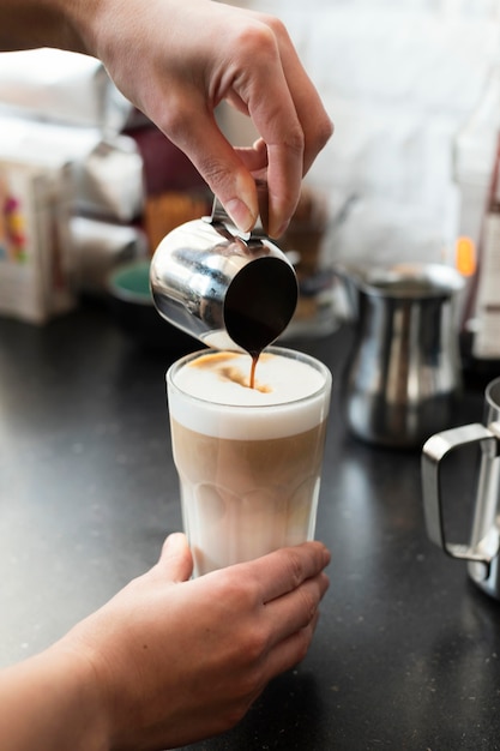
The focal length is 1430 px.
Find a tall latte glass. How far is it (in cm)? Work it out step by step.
Position in the image: (248, 450)
Endpoints: (239, 560), (270, 347)
Apparent span = sqrt((270 - 239)**2 + (560 - 347)**2) = 215 px
Actual span ~ 10.5 cm
Depth = focal length * actual span / apparent span = 1430 * 10.5 / 215 = 69.8 cm
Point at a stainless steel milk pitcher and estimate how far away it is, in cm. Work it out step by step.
Position in the image: (403, 353)
Endpoints: (396, 446), (410, 264)
Apparent span = sqrt((410 - 396)**2 + (446 - 264)**2) = 183 px
Actual span ~ 11.6 cm
Depth = focal length * actual span / apparent span = 1430 * 11.6 / 183 = 90.6 cm
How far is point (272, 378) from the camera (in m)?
0.71
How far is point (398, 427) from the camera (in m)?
0.90
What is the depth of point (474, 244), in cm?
101.7
